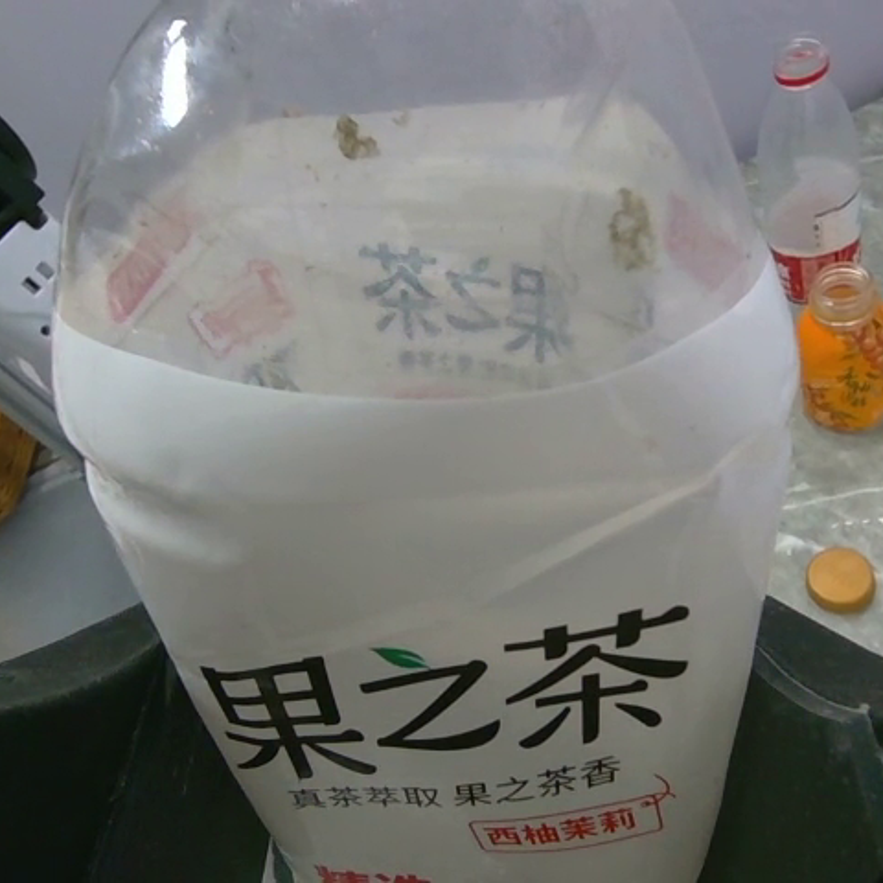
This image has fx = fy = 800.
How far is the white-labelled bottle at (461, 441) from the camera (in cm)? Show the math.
Actual span ≈ 6.4 cm
Edges: (72, 441), (790, 441)
Span in the image = 790 - 72 = 718 px
Depth = focal length * actual span / span in the image = 800 * 6.4 / 718 = 7.1 cm
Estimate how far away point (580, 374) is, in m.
0.06
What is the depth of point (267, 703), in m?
0.08
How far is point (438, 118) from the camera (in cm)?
6.5
